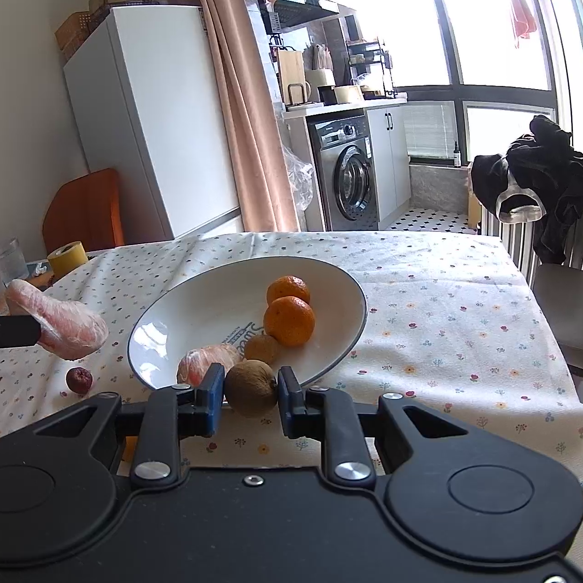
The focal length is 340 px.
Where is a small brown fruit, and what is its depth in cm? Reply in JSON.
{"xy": [262, 349], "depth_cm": 26.5}
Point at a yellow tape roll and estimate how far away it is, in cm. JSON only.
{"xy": [67, 260], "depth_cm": 59.9}
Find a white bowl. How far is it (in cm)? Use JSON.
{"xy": [198, 304], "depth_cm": 35.8}
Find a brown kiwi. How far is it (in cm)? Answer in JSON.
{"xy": [253, 387], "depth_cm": 12.5}
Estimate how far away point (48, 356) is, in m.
0.360
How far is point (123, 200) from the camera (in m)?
1.218
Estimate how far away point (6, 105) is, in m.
0.988
